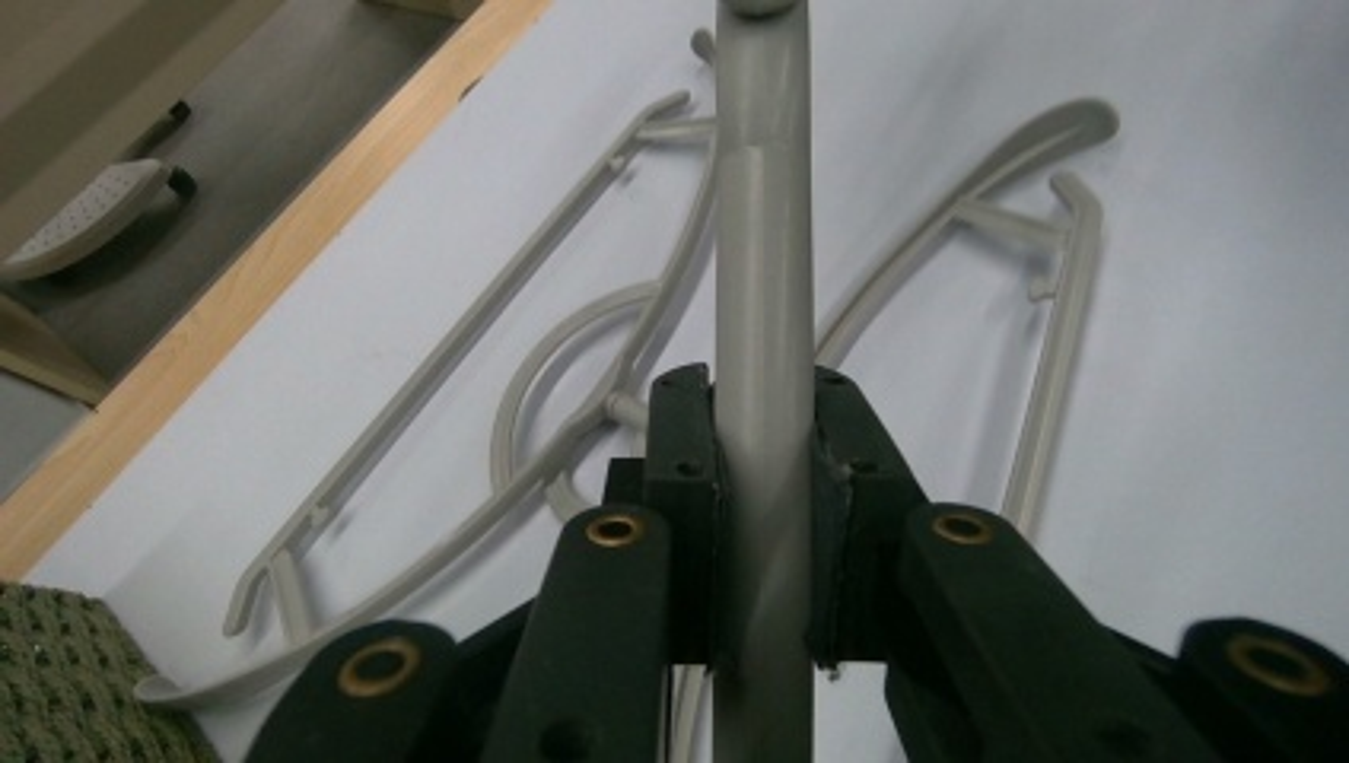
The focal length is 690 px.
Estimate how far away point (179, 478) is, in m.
0.36
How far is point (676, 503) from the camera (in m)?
0.08
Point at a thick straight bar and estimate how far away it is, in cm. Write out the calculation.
Pixel: (765, 306)
Edge pixels: (717, 381), (812, 381)
Size in pixels = 812 - 717 = 95 px
Real size ~ 1.3 cm
Depth = focal length * real size / size in pixels = 690 * 1.3 / 95 = 9.4 cm
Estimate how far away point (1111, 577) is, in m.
0.22
